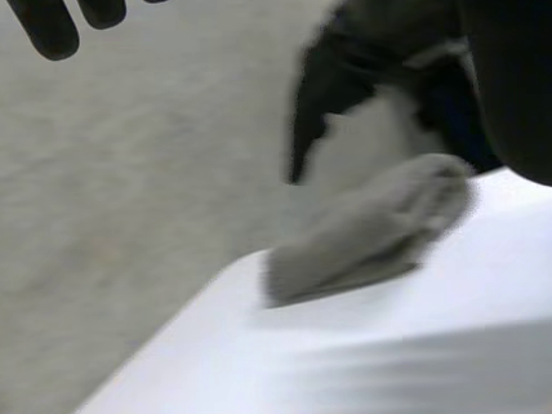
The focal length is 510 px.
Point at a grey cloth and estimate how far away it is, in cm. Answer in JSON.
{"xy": [373, 236], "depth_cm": 47.0}
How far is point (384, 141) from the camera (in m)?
1.517
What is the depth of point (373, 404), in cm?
33.3
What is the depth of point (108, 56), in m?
0.876
